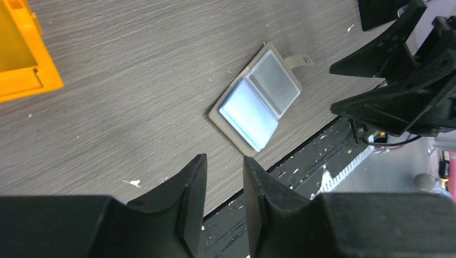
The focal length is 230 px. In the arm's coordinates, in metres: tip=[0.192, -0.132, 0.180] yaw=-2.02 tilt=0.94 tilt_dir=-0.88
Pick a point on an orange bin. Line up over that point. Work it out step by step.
Orange bin: pixel (29, 73)
Going straight down, the gripper lands at: (159, 138)
Error right in the image ≈ -0.119 m
Error up in the image ≈ 0.062 m
Image right, in the arm's axes = (cos(yaw), sin(yaw)) = (cos(-2.02), sin(-2.02)) = (-0.434, -0.901)
Image up, in the arm's axes = (-sin(yaw), cos(yaw)) = (0.901, -0.434)
Move = error right × image right + error up × image up = -0.119 × (-0.434, -0.901) + 0.062 × (0.901, -0.434) = (0.108, 0.080) m
Goal = tip + move = (0.192, -0.132) + (0.108, 0.080) = (0.300, -0.052) m
Distance to move = √(0.108² + 0.080²) = 0.134 m
Already lined up (within 0.02 m)? 0.134 ≥ 0.02, so no
